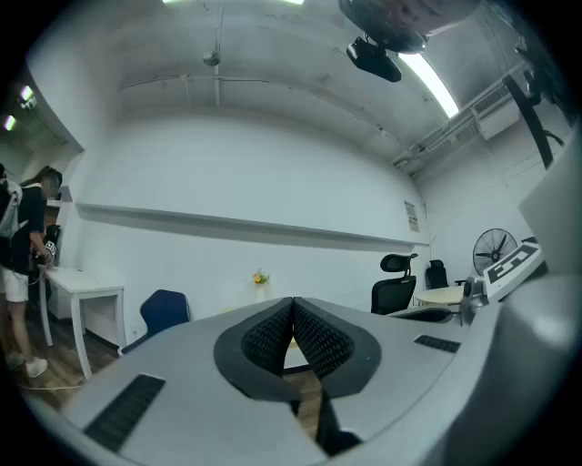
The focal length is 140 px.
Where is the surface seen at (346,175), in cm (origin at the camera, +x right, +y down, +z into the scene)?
(78.4, -77.4, 176.3)

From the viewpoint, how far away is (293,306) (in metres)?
0.101

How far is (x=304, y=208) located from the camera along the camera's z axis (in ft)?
4.516

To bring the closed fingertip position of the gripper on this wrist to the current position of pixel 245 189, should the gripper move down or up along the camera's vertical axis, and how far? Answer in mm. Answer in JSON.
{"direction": "up", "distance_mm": 439}

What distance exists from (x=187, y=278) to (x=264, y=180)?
1166 millimetres

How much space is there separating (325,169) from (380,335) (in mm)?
1841

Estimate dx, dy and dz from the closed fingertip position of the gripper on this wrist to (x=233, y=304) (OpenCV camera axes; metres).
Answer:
(-0.517, 0.602, 0.969)

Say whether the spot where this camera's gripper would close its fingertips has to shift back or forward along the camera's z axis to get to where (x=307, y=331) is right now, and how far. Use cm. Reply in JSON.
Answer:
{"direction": "back", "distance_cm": 2.6}

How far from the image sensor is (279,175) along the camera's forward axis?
1400mm

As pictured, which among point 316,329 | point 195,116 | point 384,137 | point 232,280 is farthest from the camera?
point 384,137

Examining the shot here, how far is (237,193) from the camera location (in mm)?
1199

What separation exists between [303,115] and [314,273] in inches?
87.50

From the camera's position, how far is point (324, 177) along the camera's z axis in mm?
1600

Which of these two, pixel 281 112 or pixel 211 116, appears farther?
pixel 281 112

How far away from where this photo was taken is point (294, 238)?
1431 mm

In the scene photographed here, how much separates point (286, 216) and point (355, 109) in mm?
2027

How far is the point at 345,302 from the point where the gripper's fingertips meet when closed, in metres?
1.627

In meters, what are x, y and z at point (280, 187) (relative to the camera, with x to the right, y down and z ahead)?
(-0.104, -0.435, 1.359)

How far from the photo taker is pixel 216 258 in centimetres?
114.3

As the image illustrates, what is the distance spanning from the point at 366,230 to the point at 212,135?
86.42 inches

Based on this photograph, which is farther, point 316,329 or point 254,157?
point 254,157

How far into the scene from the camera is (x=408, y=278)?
0.908 meters

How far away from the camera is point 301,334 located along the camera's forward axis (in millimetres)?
91

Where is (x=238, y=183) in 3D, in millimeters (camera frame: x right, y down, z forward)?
(-496, -451, 1227)

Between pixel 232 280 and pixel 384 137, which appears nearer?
pixel 232 280

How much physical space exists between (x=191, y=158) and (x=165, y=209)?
0.591 metres

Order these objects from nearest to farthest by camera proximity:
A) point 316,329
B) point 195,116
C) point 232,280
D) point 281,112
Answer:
1. point 316,329
2. point 232,280
3. point 195,116
4. point 281,112
